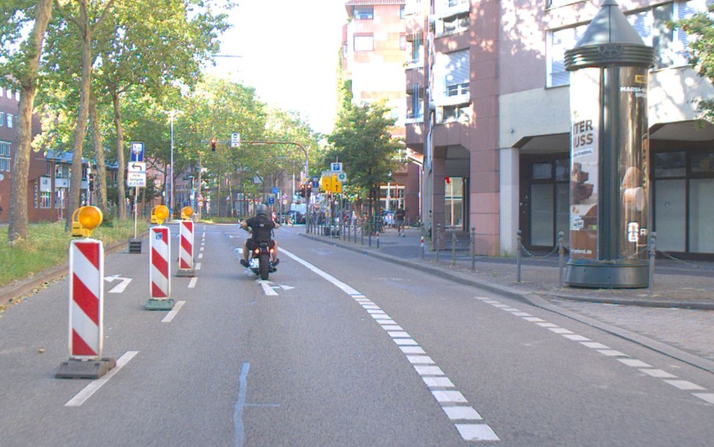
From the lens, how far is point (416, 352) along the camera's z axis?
11344mm

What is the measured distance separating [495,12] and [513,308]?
16.0 metres

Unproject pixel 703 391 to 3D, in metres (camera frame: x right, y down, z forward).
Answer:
(3.11, 1.43, 9.40)

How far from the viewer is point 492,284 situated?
21.6 meters

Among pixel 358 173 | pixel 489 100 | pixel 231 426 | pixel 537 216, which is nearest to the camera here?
pixel 231 426

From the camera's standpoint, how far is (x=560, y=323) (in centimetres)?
1482

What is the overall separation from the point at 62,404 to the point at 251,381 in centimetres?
178

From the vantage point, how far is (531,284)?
829 inches

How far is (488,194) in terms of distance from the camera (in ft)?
104

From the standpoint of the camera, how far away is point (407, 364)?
34.4 feet

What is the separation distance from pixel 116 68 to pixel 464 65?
75.3ft

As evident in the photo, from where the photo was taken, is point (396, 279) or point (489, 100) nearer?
point (396, 279)

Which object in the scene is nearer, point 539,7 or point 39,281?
point 39,281

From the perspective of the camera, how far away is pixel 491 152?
31487mm

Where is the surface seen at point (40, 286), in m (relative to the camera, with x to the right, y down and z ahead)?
(-5.94, 1.13, 19.09)

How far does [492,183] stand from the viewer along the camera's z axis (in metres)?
31.5

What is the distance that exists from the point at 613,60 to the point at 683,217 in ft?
34.6

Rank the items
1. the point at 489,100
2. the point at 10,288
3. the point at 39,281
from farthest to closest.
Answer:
1. the point at 489,100
2. the point at 39,281
3. the point at 10,288

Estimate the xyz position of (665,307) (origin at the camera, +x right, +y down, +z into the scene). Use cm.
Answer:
(499, 130, 1688)

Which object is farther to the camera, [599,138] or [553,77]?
[553,77]

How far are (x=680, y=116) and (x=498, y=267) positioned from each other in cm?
568

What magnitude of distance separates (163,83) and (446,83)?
22727mm

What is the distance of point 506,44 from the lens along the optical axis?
31.0m
